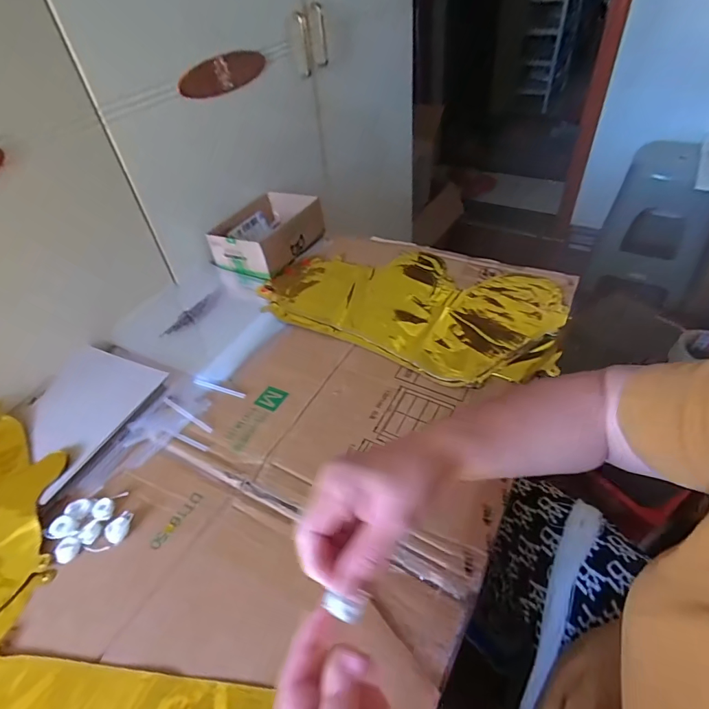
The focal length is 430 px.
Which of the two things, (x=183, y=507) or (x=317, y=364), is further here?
(x=317, y=364)

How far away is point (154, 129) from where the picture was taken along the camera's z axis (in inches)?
37.29

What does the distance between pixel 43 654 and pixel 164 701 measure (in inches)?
4.70

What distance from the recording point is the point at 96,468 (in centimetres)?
49.2

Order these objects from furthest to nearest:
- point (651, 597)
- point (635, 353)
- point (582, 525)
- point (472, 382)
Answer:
point (635, 353), point (582, 525), point (472, 382), point (651, 597)

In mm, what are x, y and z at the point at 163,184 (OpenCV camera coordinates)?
(-473, -421, 1062)

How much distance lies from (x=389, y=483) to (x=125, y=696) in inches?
10.87

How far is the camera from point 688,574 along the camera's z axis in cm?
24.8

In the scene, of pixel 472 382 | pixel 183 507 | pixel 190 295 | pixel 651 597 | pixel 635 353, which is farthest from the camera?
pixel 635 353

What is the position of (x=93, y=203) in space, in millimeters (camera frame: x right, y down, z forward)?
(-378, -219, 620)

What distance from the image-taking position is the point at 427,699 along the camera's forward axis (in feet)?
1.051

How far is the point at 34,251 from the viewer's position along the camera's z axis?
0.604 meters

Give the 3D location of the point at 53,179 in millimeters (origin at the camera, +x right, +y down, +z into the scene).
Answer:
(-406, -235, 578)

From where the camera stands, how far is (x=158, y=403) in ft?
1.755

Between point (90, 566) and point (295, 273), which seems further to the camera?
point (295, 273)

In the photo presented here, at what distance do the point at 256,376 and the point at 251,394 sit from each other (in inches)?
1.11

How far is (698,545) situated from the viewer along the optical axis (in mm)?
252

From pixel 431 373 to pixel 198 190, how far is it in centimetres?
87.6

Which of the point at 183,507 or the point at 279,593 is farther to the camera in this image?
the point at 183,507

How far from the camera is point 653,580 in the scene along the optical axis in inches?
10.46

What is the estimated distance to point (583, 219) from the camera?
242.9 cm

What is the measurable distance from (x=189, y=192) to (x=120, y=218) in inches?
19.98

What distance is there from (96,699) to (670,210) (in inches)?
96.33
